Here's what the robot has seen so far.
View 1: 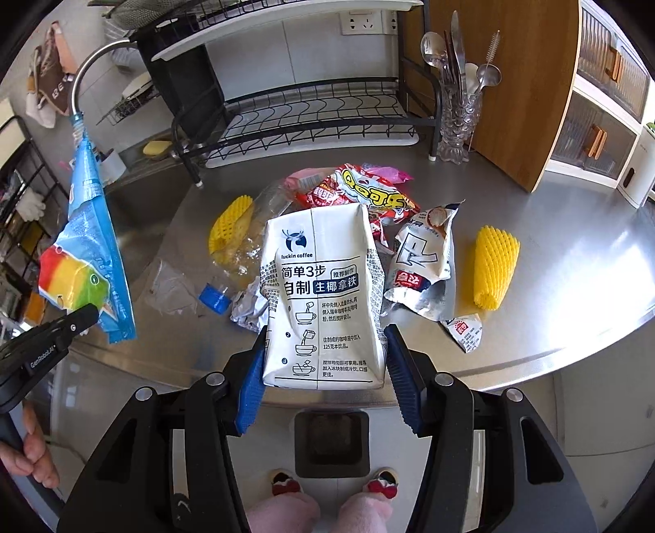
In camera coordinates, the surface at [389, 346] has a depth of 10 cm.
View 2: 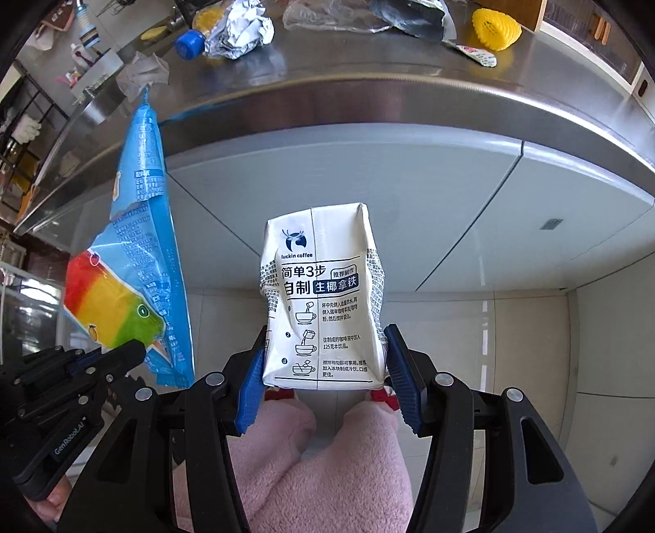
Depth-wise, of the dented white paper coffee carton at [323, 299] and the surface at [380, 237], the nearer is the dented white paper coffee carton at [323, 299].
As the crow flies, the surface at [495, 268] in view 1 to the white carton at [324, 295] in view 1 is 19 cm.
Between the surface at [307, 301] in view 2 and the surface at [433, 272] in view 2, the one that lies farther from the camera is the surface at [433, 272] in view 2.
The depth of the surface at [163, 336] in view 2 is 13 cm.
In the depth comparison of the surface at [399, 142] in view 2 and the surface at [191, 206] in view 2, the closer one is the surface at [399, 142] in view 2.
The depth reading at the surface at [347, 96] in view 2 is 12 cm.
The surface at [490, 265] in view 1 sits 21 cm from the camera.
